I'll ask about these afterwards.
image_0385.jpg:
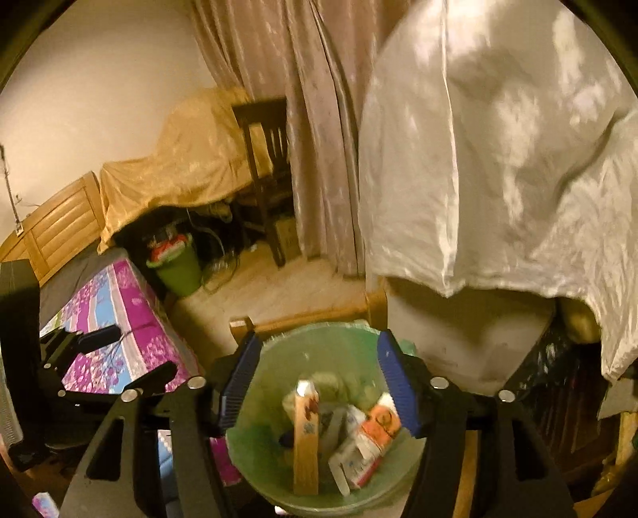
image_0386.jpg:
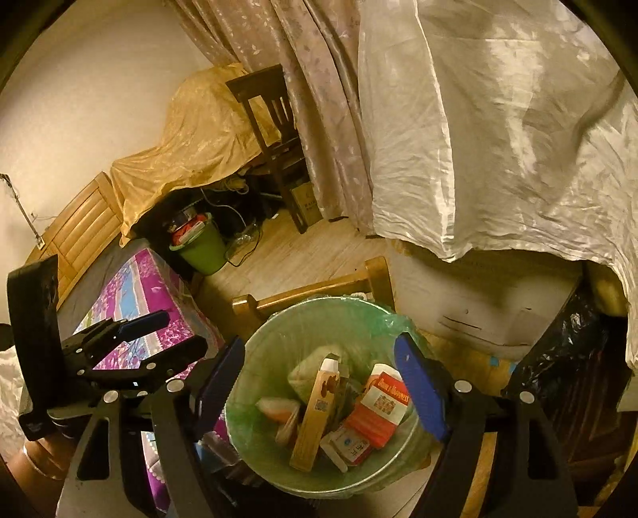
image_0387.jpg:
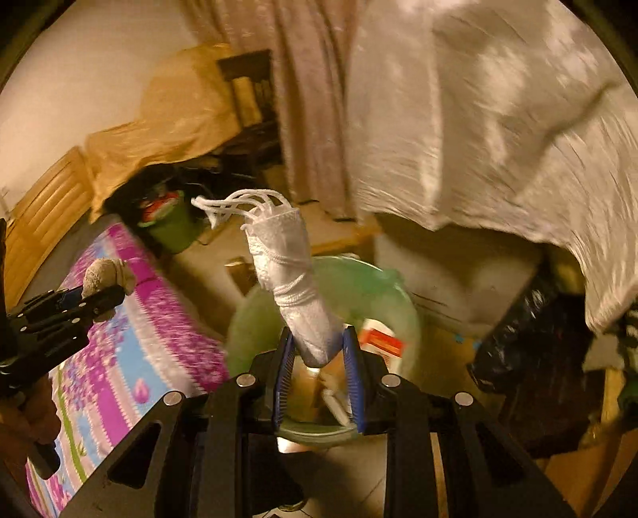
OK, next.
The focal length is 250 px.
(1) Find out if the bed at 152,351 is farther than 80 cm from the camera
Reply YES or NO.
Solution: NO
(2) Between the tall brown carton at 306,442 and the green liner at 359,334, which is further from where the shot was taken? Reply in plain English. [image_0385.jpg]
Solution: Depth comparison of the green liner at 359,334 and the tall brown carton at 306,442: the farther is the green liner.
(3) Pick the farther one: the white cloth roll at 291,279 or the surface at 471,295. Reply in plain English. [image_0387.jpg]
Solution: Between the white cloth roll at 291,279 and the surface at 471,295, the object deeper in the scene is the surface at 471,295.
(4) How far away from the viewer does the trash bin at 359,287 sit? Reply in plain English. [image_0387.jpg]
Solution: Looking through the camera, the trash bin at 359,287 is about 38.9 cm away.
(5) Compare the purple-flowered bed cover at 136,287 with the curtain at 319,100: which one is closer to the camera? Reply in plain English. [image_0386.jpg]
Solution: In the comparison between the purple-flowered bed cover at 136,287 and the curtain at 319,100, the closer to the camera is the purple-flowered bed cover.
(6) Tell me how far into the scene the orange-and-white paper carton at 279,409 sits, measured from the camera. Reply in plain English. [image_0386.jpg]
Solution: Measured from the camera, the orange-and-white paper carton at 279,409 is 31.0 cm away.
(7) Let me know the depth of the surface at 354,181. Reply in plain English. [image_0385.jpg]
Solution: The image puts the surface at 354,181 at a depth of 108.1 cm.
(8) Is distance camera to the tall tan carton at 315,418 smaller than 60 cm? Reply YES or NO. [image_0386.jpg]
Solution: YES
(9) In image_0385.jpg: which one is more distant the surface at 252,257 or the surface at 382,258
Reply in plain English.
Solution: Out of the surface at 252,257 and the surface at 382,258, the one further from the camera is the surface at 252,257.
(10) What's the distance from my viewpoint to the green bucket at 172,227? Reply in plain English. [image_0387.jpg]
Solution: Looking through the camera, the green bucket at 172,227 is about 129.3 cm away.
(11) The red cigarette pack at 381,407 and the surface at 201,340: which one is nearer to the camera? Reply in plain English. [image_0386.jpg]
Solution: Of the two, the red cigarette pack at 381,407 and the surface at 201,340, the one nearest the camera is the surface at 201,340.
